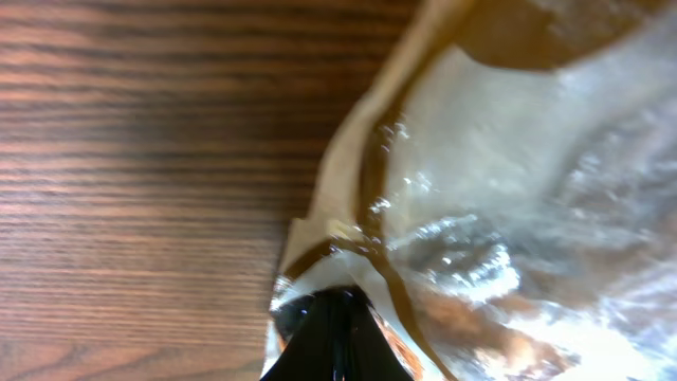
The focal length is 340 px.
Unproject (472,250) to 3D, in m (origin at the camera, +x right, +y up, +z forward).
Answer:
(0.032, -0.014, 0.082)

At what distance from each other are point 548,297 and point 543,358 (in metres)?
0.028

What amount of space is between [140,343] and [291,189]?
9.2cm

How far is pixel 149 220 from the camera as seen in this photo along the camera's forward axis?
88 mm

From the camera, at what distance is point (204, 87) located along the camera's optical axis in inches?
2.64

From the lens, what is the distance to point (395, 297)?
0.302 feet

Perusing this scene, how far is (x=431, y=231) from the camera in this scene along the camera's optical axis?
0.081m

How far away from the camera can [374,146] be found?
0.235ft

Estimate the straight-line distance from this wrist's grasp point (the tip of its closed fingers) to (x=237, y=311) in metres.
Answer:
0.033

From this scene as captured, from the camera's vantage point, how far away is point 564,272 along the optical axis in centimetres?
8.4

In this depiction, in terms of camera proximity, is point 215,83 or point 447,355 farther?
point 447,355

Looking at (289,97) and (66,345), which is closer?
(289,97)

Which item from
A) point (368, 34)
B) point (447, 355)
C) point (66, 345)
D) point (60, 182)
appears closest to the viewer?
point (368, 34)

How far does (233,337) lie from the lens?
0.379 feet

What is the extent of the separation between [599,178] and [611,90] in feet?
0.061

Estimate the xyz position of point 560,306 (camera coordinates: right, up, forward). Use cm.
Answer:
(5.9, -3.1, 9.1)

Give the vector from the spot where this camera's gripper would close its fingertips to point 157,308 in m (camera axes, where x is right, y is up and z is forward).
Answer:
(-0.058, -0.004, 0.014)

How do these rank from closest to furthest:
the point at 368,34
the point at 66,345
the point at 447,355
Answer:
the point at 368,34 → the point at 447,355 → the point at 66,345

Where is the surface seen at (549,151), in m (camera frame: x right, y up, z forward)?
(0.042, 0.008, 0.069)

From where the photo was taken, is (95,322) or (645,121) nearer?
(645,121)

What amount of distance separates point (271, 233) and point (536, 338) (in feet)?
0.267

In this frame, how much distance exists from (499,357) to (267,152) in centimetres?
9.2

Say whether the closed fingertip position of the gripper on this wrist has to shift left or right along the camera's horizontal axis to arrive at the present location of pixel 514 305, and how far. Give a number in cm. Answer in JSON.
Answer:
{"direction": "right", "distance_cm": 4.8}

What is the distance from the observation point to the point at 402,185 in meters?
0.075

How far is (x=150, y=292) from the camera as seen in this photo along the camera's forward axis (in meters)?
0.105

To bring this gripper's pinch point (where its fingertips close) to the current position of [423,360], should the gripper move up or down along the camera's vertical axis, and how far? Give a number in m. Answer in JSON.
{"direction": "down", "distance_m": 0.019}
